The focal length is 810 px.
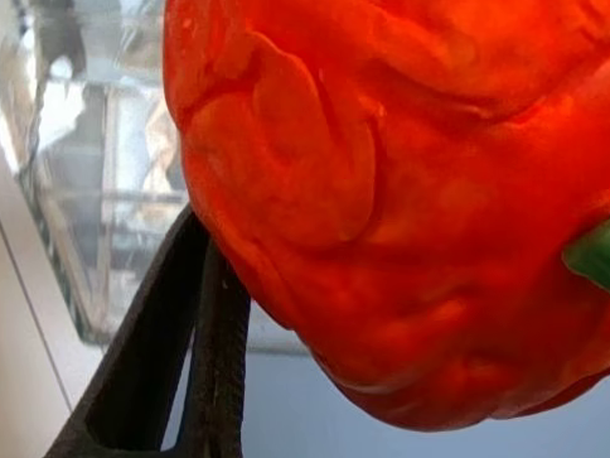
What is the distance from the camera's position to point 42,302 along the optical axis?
0.728m

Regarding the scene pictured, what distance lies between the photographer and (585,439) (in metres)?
0.656

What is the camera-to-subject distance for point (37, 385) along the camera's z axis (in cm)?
81.4

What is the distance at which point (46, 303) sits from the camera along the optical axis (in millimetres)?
728

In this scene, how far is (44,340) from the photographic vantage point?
765 millimetres

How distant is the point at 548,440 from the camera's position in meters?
0.658
